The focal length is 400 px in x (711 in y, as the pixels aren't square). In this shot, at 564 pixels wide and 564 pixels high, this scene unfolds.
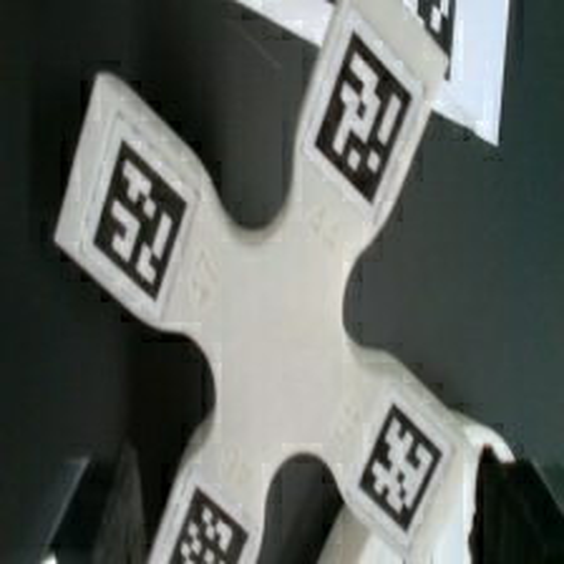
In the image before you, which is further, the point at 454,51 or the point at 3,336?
the point at 454,51

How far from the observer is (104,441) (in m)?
0.13

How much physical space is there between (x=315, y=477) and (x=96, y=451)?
92mm

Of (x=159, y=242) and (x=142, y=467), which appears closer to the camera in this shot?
(x=159, y=242)

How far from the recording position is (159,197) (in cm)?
11.2

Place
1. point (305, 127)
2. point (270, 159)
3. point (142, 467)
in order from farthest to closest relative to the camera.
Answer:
point (270, 159), point (142, 467), point (305, 127)

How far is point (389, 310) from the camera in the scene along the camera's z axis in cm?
19.9

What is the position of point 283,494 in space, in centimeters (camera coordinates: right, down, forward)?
(-0.1, 5.2, 17.0)

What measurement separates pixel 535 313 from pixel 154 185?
0.27m

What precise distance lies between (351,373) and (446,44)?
0.457ft

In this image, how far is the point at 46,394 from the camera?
12.1 cm

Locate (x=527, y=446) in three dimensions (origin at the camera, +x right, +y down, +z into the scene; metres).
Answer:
(0.169, 0.067, 0.279)

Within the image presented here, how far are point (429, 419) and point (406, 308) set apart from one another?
0.08m

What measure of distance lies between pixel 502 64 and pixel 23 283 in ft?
0.82

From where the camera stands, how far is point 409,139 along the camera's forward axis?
0.364ft

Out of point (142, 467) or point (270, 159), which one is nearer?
point (142, 467)

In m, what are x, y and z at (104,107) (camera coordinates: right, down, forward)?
(-0.049, -0.026, 0.108)

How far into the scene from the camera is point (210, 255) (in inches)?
4.53

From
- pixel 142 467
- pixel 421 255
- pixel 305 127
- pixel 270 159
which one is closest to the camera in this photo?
pixel 305 127

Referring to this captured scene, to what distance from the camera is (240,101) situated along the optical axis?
0.15 m

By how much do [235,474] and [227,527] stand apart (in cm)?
1.1

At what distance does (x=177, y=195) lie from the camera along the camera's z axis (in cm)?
11.2

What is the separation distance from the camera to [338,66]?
108 mm
